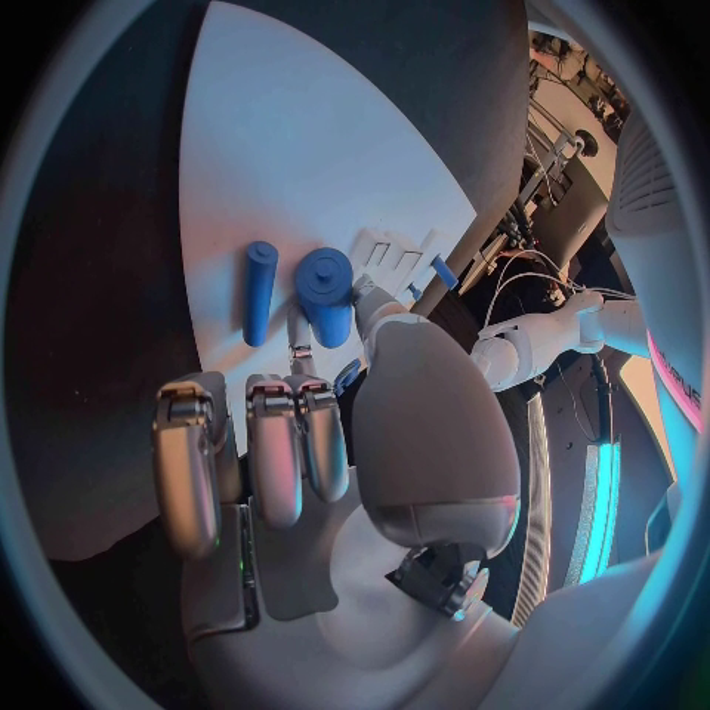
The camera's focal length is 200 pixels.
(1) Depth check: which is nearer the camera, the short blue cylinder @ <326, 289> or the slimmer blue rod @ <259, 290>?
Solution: The slimmer blue rod
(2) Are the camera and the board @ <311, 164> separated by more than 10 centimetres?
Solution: No
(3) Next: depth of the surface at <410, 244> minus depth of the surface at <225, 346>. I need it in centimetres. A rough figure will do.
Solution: ~5 centimetres
